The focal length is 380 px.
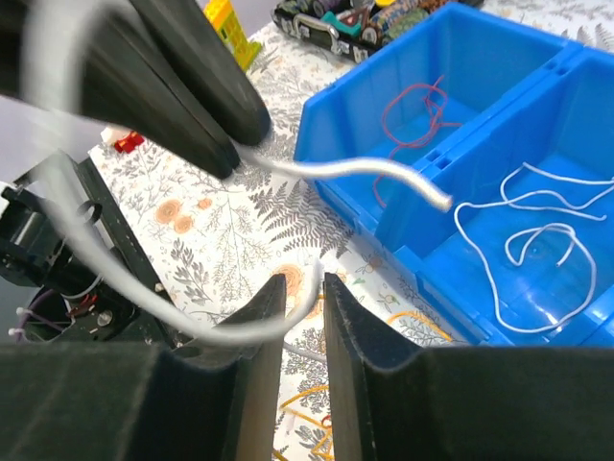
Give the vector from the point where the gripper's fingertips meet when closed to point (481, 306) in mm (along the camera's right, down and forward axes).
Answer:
(157, 45, 187)

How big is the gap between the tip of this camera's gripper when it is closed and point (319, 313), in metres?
0.24

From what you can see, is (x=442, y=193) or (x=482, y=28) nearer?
(x=442, y=193)

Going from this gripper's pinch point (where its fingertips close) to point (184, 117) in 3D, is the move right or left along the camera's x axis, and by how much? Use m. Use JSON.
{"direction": "left", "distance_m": 0.022}

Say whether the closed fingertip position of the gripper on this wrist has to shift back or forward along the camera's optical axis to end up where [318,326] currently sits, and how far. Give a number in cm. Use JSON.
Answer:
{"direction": "forward", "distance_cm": 22.2}

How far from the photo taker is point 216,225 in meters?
0.48

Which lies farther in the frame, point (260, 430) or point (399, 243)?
point (399, 243)

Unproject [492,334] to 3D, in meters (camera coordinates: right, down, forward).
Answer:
(0.135, 0.073, 0.273)

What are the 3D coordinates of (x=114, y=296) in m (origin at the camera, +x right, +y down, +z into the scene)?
(-0.235, 0.075, 0.457)

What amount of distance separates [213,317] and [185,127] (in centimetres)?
36.5

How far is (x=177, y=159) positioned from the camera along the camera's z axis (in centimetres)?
57.0

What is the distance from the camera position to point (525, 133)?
13.07 inches

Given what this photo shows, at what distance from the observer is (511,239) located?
35.9cm

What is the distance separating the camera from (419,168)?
0.978 ft

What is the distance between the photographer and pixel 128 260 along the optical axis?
1.634 feet

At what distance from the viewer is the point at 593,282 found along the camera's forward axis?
313 mm

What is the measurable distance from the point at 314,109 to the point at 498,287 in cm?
24.4

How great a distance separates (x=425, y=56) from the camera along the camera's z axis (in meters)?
0.42

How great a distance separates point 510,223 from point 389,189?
12.9cm

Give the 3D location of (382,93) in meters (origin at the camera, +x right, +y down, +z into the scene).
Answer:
(0.084, -0.158, 0.420)

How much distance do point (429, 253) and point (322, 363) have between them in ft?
0.49

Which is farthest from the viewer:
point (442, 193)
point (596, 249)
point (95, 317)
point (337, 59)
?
point (337, 59)

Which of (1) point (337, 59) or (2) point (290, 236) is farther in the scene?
(1) point (337, 59)

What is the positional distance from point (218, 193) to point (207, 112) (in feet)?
1.48

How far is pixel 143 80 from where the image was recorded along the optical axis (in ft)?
0.23

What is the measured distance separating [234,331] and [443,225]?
0.30 m

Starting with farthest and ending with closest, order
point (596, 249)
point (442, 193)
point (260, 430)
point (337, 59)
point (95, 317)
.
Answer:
point (337, 59) > point (95, 317) > point (596, 249) > point (442, 193) > point (260, 430)
